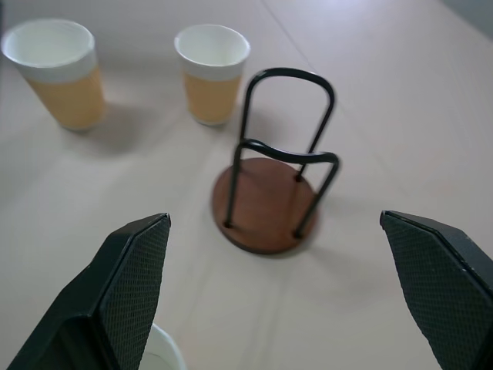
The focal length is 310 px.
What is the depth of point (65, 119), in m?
0.303
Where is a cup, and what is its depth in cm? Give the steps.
Pixel: (212, 50)
Opposite edges: (207, 25), (228, 119)
Apparent size = sqrt((228 - 207)**2 + (119 - 25)**2) = 96 px
Real size ~ 9.9 cm
Distance from the camera = focal length * real size / apparent size = 310 * 9.9 / 96 = 32.0 cm
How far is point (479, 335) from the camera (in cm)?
6.1
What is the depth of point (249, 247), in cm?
26.3
